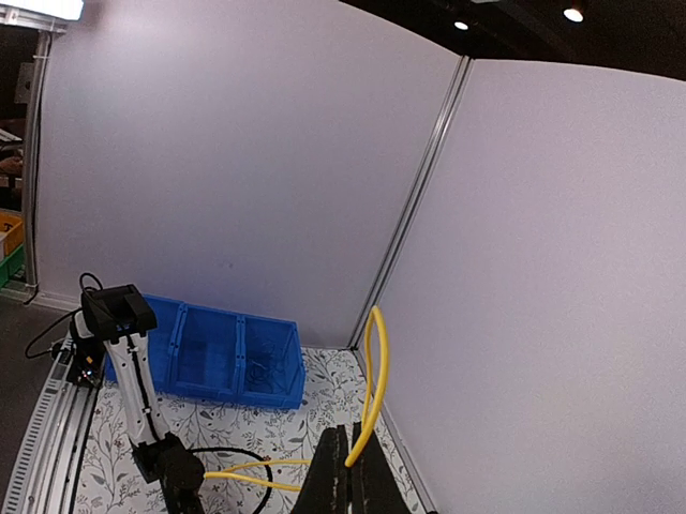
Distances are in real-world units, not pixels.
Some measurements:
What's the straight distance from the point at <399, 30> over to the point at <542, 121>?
Around 0.421 metres, point to point.
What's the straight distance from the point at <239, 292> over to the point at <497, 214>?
Around 0.708 metres, point to point.
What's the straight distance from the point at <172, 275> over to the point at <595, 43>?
Around 3.829 metres, point to point.
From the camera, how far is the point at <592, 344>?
Around 0.459 metres.
